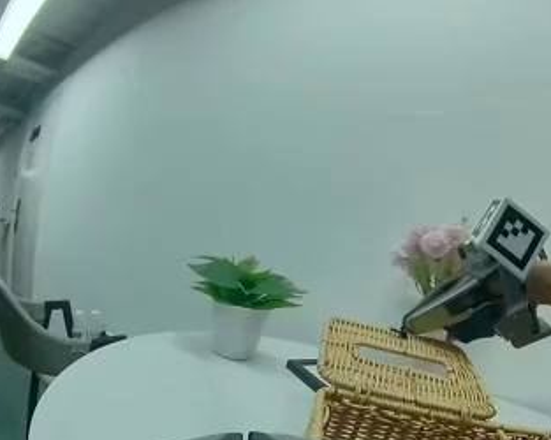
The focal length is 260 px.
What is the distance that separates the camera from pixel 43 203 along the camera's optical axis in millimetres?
1720

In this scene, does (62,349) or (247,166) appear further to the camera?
(247,166)

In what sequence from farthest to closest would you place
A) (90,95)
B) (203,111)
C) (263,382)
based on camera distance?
(90,95)
(203,111)
(263,382)

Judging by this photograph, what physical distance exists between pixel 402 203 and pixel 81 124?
192.2 cm

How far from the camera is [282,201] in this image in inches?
29.75

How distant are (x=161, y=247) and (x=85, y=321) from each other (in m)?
0.450

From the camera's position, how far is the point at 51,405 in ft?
0.572

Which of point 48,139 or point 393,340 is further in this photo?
point 48,139

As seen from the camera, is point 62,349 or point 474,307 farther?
point 62,349

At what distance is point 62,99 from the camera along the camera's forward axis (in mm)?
1909

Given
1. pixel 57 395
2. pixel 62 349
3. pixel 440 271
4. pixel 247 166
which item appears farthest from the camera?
pixel 247 166

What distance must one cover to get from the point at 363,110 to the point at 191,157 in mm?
585

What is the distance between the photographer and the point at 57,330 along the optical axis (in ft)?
2.865

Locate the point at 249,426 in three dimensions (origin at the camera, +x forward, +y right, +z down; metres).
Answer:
(0.232, -0.025, 0.225)

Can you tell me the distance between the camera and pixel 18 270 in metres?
1.938

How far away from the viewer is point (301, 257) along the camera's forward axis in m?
0.693

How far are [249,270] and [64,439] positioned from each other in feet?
1.163

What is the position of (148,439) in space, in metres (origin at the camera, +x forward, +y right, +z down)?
(0.175, -0.120, 0.201)

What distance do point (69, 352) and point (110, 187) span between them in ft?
2.940

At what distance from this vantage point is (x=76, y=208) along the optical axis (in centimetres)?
137.8

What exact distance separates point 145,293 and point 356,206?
0.832 metres

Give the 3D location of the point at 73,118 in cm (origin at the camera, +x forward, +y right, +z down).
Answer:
(167.3, -140.8, -83.0)

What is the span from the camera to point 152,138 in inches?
43.64
